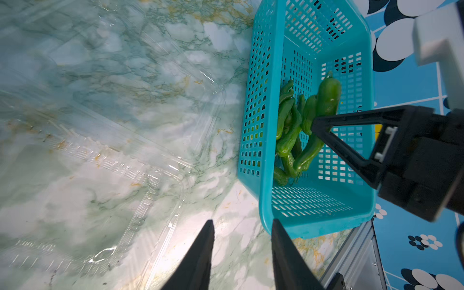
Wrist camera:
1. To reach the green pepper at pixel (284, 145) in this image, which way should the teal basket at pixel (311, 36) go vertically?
down
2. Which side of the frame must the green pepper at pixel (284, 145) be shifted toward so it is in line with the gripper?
left
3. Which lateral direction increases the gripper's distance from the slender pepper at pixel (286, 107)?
left
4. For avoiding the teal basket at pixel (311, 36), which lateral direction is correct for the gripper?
left
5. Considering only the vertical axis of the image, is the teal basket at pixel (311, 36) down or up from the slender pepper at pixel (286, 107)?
up
